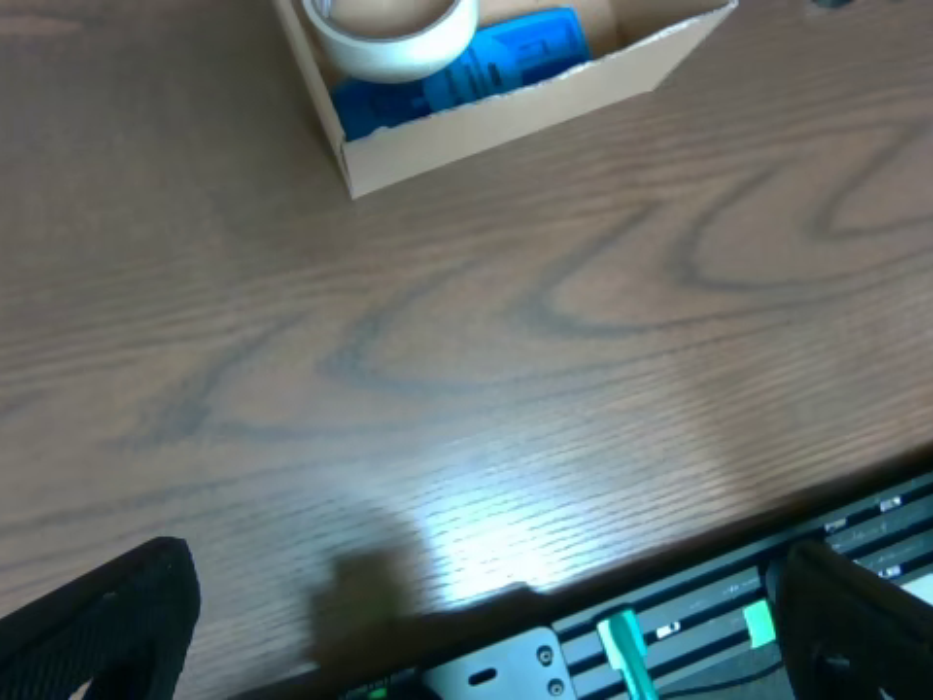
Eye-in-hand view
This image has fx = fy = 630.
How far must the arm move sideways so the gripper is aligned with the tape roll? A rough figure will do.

Left: 4 cm

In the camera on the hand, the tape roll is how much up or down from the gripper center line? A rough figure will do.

Up: 6 cm

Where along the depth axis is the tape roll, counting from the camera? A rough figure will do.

Approx. 31 cm

